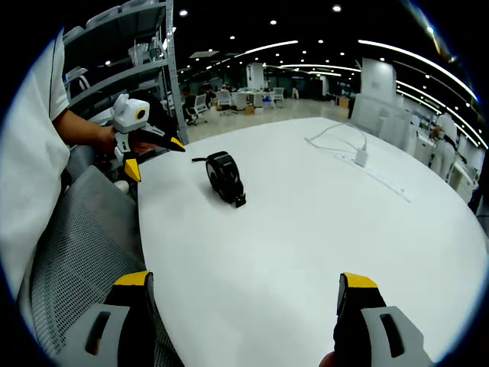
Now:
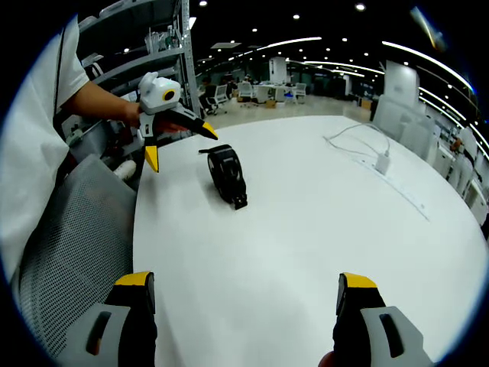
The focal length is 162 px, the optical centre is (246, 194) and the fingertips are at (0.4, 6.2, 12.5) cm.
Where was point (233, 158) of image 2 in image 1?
[231, 162]
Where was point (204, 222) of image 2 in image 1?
[206, 223]
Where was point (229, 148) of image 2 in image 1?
[226, 154]
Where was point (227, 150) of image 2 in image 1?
[224, 156]
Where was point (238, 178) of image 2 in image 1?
[235, 180]
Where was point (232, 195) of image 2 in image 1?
[232, 195]
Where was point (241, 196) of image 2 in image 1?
[240, 195]
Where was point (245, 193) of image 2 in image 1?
[243, 192]
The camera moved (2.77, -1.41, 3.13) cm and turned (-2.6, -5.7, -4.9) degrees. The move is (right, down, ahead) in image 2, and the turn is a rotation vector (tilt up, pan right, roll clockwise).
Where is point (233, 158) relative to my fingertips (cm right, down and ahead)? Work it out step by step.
In image 1: (231, 162)
Lens distortion: small
With the camera's turn undone = (231, 162) rotated by (2.6, 5.7, 4.9) degrees = (250, 154)
Disparity in x = 250 − 233 = 17 px
Pixels from centre = 250 − 246 = 4 px
Depth = (focal length × move right − pixels from centre × move ahead) / disparity = (162 × 2.77 − 4 × 3.13) / 17 = (448.74 − 12.52) / 17 = 436.22 / 17 = 25.7 cm
Right of the camera = (x − centre x) × depth / focal length = (233 − 246) × 25.7 / 162 = -2.1 cm
Down from the camera = (y − centre y) × depth / focal length = (158 − 194) × 25.7 / 162 = -5.7 cm
From the fingertips = (right, down, depth) − fingertips = (-2.1, -5.7, 25.7) − (0.4, 6.2, 12.5) = (-2.5, -11.9, 13.2) cm
Between the fingers? no
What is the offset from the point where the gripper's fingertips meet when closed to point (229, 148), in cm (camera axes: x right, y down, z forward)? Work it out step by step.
In image 1: (226, 154)
Lens distortion: small
With the camera's turn undone = (226, 154) rotated by (2.6, 5.7, 4.9) degrees = (246, 145)
Disparity in x = 246 − 229 = 17 px
Pixels from centre = 246 − 246 = 0 px
Depth = (focal length × move right − pixels from centre × move ahead) / disparity = (162 × 2.77 − 0 × 3.13) / 17 = (448.74 − 0) / 17 = 448.74 / 17 = 26.4 cm
Right of the camera ≈ -2.8 cm
Down from the camera ≈ -7.8 cm
From the fingertips = (right, down, depth) − fingertips = (-2.8, -7.8, 26.4) − (0.4, 6.2, 12.5) = (-3.2, -14.0, 13.9) cm
Between the fingers? no
